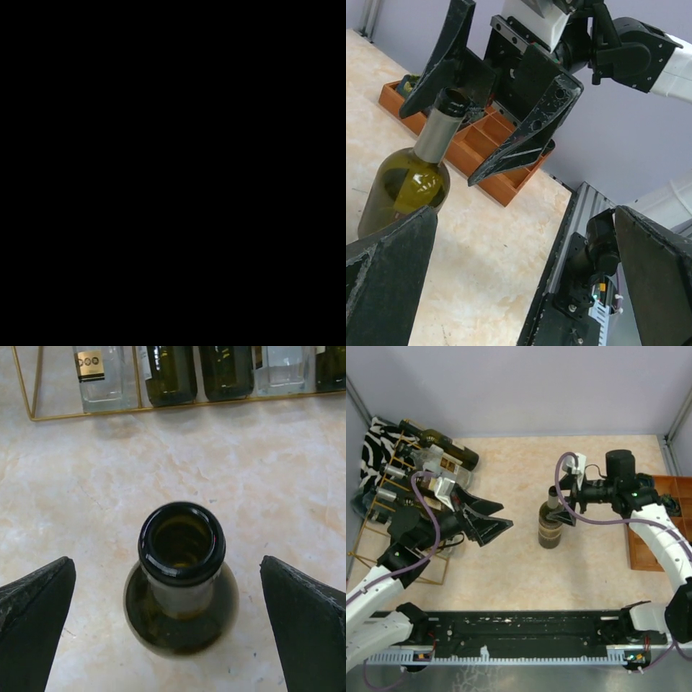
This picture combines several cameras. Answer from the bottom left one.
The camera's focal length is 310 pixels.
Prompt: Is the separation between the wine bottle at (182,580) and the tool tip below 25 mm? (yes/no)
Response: no

